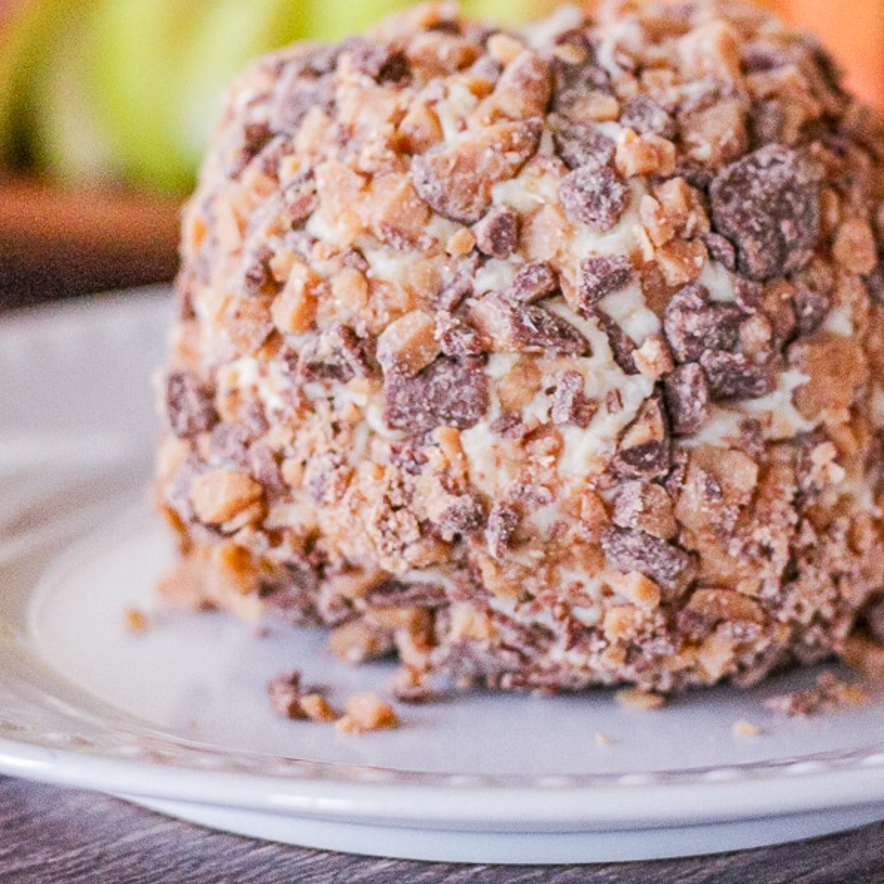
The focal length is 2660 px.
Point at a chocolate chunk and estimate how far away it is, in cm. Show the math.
Position in the image: (768, 211)
Edges: (765, 144), (771, 277)
Apparent size = sqrt((771 - 765)^2 + (277 - 144)^2) = 133 px
Actual size: about 1.7 cm
Depth = focal length * actual size / apparent size = 2660 * 1.7 / 133 = 34.0 cm
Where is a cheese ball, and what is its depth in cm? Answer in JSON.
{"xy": [577, 358], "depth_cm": 33.5}
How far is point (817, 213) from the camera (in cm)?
34.4
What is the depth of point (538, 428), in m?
0.335
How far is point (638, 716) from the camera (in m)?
0.342
